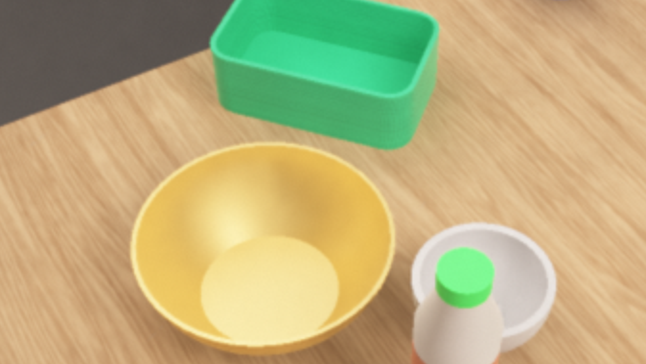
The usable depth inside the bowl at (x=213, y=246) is 5.6 cm.
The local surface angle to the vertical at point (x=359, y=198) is 23 deg.
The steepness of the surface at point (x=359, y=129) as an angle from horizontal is 90 deg.
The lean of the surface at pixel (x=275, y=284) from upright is 90 deg.
